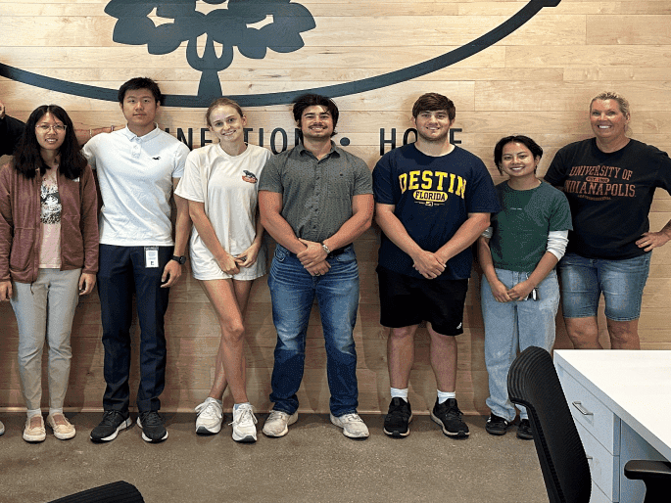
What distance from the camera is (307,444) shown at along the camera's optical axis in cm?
394

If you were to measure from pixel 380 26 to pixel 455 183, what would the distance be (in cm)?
97

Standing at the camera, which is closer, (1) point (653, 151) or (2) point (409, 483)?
(2) point (409, 483)

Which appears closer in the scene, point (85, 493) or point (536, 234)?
point (85, 493)

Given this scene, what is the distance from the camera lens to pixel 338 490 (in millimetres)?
3420

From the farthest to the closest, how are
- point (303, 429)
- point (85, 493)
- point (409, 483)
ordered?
point (303, 429) → point (409, 483) → point (85, 493)

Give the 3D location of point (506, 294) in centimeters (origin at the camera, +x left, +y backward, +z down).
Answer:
(-85, -415, 21)

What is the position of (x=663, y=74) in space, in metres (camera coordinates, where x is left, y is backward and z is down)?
(-1.73, -4.45, -0.94)

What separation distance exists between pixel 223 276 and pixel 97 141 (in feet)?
3.08

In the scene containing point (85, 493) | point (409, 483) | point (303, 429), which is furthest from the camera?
point (303, 429)

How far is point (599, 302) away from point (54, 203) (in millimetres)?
2901

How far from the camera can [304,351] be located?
4.17m

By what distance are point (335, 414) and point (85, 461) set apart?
1.28 meters

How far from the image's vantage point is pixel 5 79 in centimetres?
412

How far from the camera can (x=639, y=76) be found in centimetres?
443

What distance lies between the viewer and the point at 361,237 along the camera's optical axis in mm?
4360

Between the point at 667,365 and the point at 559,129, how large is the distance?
1.96m

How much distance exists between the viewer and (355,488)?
345 cm

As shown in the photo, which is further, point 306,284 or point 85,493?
point 306,284

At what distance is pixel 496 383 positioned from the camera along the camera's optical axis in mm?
4289

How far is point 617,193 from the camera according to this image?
13.6ft

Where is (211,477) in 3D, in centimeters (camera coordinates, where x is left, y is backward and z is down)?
(55, -351, 100)

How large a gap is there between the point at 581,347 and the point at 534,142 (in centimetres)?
110
